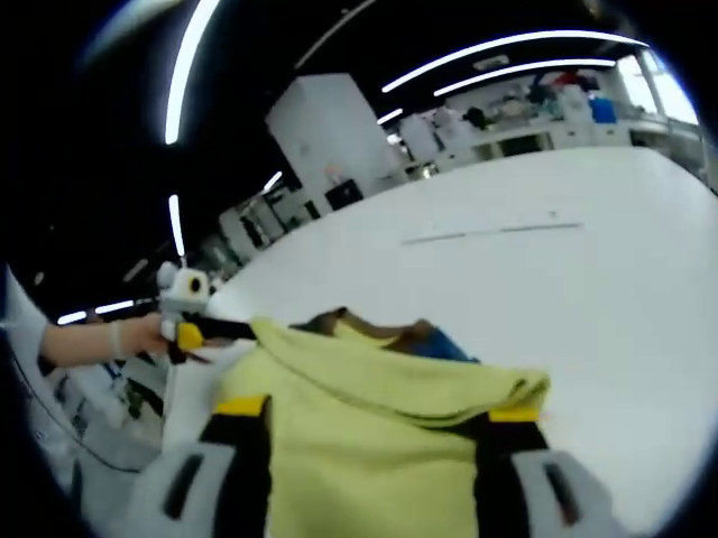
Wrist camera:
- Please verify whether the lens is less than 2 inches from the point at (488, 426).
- Nope.
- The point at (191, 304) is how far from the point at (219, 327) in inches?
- About 2.3 inches, straight-line.
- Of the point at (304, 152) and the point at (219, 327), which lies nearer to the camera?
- That would be the point at (219, 327).
